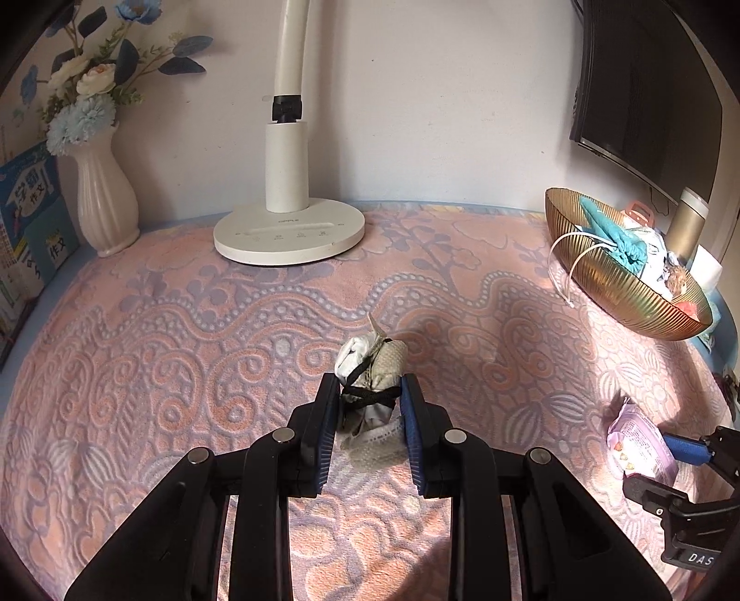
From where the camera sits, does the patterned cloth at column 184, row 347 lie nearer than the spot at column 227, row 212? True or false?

true

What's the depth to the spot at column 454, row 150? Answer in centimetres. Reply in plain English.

The spot at column 454, row 150 lies at roughly 35.5 cm from the camera.

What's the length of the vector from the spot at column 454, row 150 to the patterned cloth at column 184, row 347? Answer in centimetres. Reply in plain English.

The distance separating the spot at column 454, row 150 and the patterned cloth at column 184, row 347 is roughly 40.7 cm.

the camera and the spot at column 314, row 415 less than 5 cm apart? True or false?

false

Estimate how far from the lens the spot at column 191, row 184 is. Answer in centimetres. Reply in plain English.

The spot at column 191, row 184 has a depth from the camera of 31.1 cm.

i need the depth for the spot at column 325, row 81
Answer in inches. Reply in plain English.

Seen from the camera, the spot at column 325, row 81 lies at a depth of 10.4 in.

